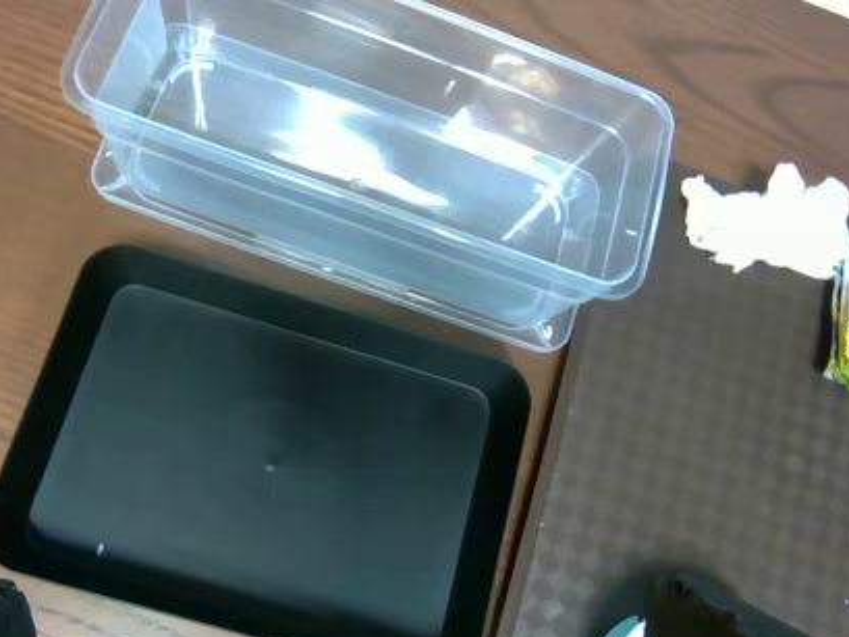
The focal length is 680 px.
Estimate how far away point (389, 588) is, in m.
0.393
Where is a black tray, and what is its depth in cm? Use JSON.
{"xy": [260, 469], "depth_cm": 39.9}
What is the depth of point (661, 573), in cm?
41.9
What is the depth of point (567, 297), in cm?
37.5
